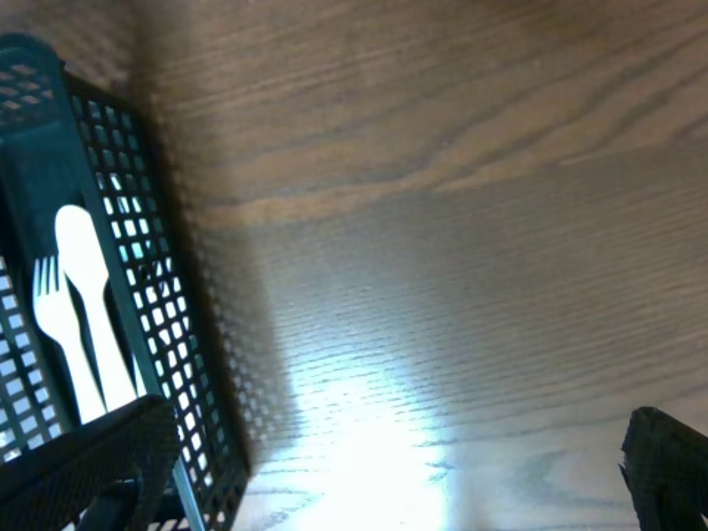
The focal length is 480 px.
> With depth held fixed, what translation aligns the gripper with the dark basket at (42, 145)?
The move is 22.2 cm left and 1.6 cm up.
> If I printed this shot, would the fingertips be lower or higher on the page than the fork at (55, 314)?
In the shot, the fingertips appear lower than the fork at (55, 314).
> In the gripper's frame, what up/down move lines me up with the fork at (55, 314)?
The TCP, moving up or down in the end effector's frame to center on the fork at (55, 314), needs to go 8.5 cm down.
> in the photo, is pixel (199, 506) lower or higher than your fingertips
In the photo, pixel (199, 506) appears lower than the fingertips.
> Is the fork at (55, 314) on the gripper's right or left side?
Hmm, left.
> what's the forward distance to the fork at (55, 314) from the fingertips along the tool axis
18.9 cm from the fingertips.
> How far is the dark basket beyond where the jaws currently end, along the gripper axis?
22.5 cm in the pointing direction.
